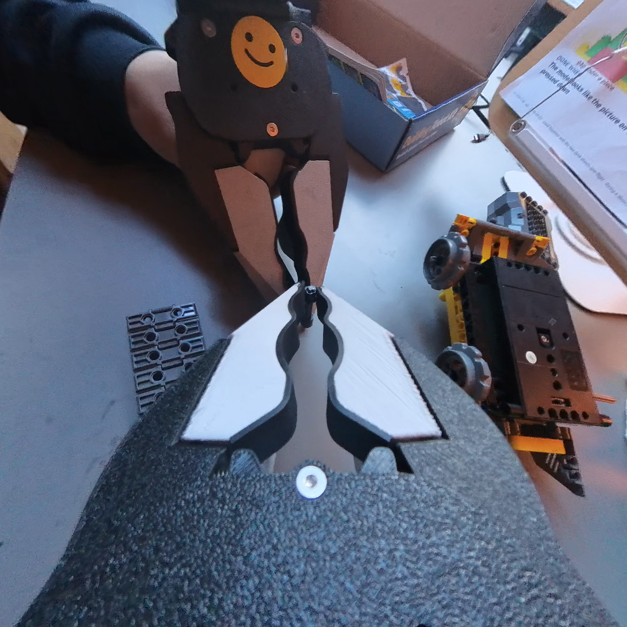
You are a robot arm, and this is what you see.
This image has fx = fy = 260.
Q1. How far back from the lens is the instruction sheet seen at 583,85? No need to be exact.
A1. I'd estimate 25 cm.

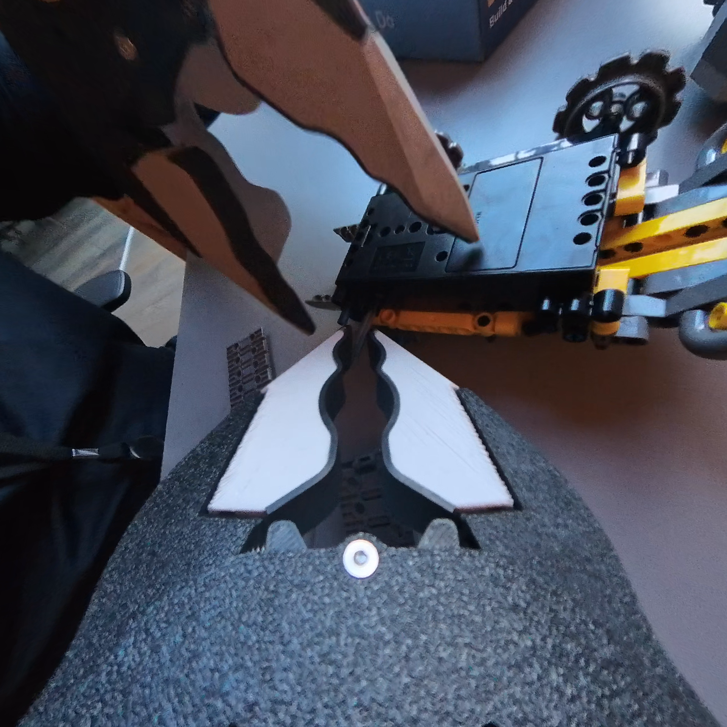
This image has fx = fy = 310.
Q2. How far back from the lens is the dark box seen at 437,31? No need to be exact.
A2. I'd estimate 23 cm.

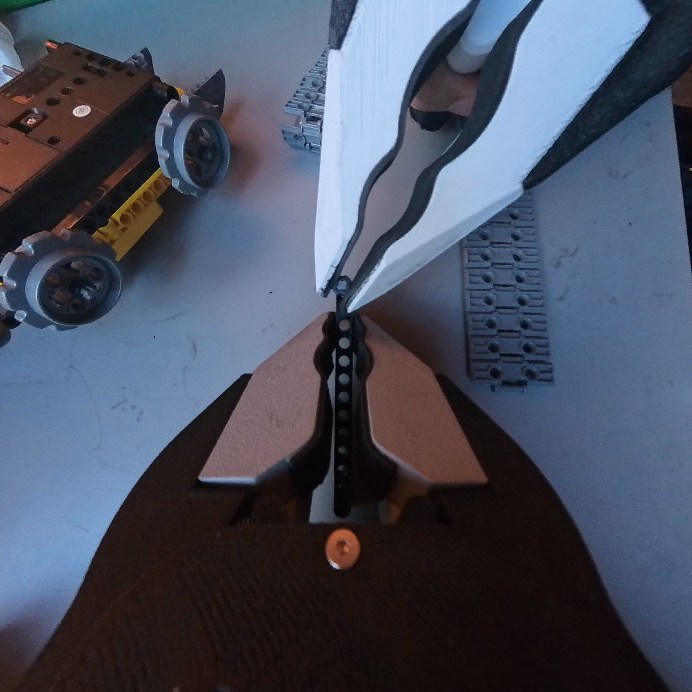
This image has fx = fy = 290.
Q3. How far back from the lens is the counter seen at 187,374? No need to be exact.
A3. I'd estimate 15 cm.

